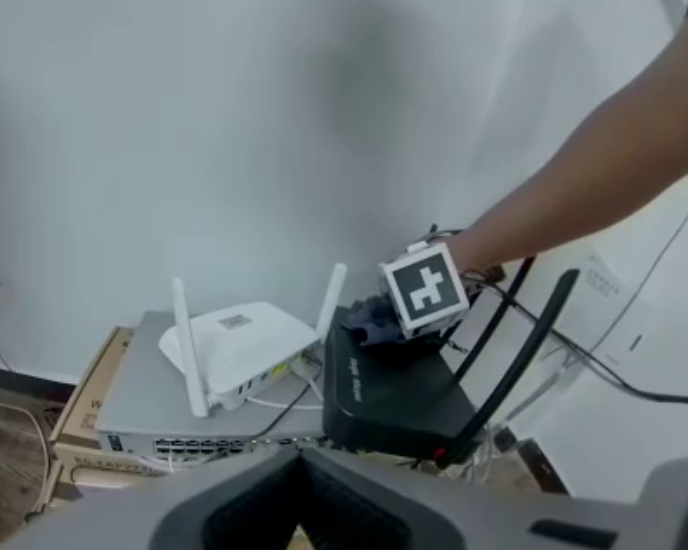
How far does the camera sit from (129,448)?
154 mm

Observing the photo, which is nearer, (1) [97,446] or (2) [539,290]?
(1) [97,446]

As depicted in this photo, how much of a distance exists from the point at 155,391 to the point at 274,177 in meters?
0.32

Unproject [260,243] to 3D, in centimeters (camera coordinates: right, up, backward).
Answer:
(-13.0, 5.2, -40.2)

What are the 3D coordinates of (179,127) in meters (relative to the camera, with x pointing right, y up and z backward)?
(-0.212, 0.210, -0.297)

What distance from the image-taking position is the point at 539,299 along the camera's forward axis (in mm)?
583

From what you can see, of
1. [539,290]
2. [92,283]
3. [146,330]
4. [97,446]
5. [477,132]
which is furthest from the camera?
[539,290]

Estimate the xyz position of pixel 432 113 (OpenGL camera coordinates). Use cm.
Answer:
(14.8, 26.3, -40.4)

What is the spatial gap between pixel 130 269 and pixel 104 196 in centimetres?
12.3

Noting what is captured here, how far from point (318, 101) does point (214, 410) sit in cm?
41.1

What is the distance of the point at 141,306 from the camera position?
1.206 ft

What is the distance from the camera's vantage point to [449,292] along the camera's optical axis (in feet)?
0.81

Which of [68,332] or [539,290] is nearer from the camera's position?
[68,332]

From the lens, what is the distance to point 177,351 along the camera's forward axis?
23.7cm

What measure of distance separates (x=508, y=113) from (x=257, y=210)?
1.625ft

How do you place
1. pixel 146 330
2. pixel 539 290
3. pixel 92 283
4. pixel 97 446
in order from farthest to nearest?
pixel 539 290
pixel 92 283
pixel 146 330
pixel 97 446

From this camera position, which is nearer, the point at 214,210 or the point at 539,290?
the point at 214,210

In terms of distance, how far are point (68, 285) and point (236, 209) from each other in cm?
33.2

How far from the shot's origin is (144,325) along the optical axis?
28.9cm

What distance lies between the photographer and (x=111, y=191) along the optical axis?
0.956 ft

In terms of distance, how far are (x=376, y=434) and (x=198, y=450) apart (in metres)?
0.17

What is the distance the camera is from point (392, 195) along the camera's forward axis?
1.442 ft

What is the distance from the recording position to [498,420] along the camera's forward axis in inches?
23.88
